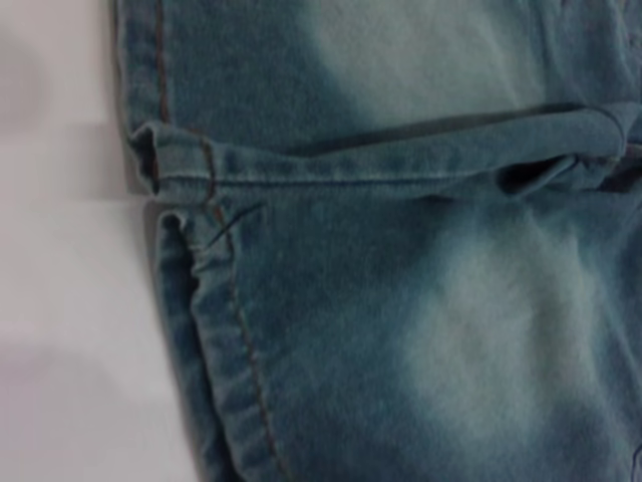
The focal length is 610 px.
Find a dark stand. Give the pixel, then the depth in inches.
This photo doesn't show any dark stand.

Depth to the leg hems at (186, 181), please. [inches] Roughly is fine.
The leg hems at (186, 181) sits about 7 inches away.

